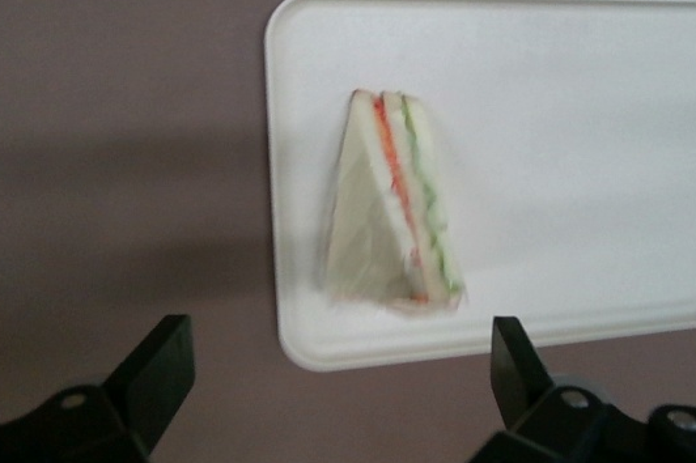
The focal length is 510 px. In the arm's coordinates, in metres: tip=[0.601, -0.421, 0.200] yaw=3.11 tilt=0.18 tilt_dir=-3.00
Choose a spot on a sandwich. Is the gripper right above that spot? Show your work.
Sandwich: pixel (391, 212)
Where the gripper would land: (315, 199)
Error right in the picture ≈ 0.044 m
Error up in the picture ≈ 0.000 m
Picture right, in the arm's axes = (cos(yaw), sin(yaw)) = (cos(3.11), sin(3.11)) = (-1.000, 0.032)
Picture up, in the arm's axes = (-sin(yaw), cos(yaw)) = (-0.032, -1.000)
Move = error right × picture right + error up × picture up = 0.044 × (-1.000, 0.032) + 0.000 × (-0.032, -1.000) = (-0.044, 0.001) m
Target = tip + move = (0.601, -0.421) + (-0.044, 0.001) = (0.557, -0.420) m
Distance to move = √((-0.044)² + 0.001²) = 0.044 m
Lined up (within 0.02 m)? 0.044 ≥ 0.02, so no
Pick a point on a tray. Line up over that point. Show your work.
Tray: pixel (589, 101)
Where the gripper would land: (315, 199)
Error right in the picture ≈ 0.206 m
Error up in the picture ≈ 0.065 m
Picture right, in the arm's axes = (cos(yaw), sin(yaw)) = (cos(3.11), sin(3.11)) = (-1.000, 0.032)
Picture up, in the arm's axes = (-sin(yaw), cos(yaw)) = (-0.032, -1.000)
Move = error right × picture right + error up × picture up = 0.206 × (-1.000, 0.032) + 0.065 × (-0.032, -1.000) = (-0.208, -0.058) m
Target = tip + move = (0.601, -0.421) + (-0.208, -0.058) = (0.393, -0.479) m
Distance to move = √((-0.208)² + (-0.058)²) = 0.216 m
Already lined up (within 0.02 m)? 0.216 ≥ 0.02, so no
